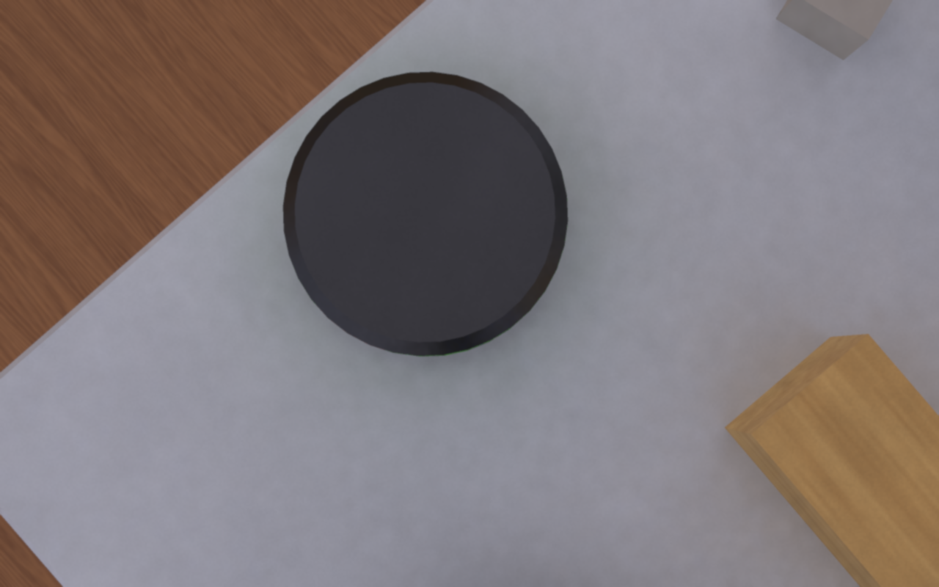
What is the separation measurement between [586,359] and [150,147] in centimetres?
87.9

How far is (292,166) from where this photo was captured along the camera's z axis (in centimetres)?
46.6

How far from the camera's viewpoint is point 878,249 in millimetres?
496

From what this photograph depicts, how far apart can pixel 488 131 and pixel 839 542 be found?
158mm

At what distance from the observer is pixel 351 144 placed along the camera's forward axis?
0.463 m

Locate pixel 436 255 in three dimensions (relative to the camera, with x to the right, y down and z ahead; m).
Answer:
(-0.010, -0.011, 0.461)

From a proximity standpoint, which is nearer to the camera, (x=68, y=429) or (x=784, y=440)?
(x=784, y=440)

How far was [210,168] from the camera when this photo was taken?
51.44 inches

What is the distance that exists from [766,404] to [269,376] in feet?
0.508

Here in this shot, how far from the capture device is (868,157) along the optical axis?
0.498 meters

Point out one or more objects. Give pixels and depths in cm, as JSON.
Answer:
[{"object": "can", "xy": [425, 213], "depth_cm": 46.2}]

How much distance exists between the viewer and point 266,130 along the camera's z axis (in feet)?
4.291

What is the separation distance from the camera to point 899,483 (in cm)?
44.6

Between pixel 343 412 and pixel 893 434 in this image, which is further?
pixel 343 412

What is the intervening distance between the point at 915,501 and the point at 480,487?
13.3cm

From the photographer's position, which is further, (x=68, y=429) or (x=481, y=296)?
(x=68, y=429)

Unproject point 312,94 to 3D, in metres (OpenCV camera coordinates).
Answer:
(-0.132, -0.167, 1.309)

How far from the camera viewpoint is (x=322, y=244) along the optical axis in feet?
1.514
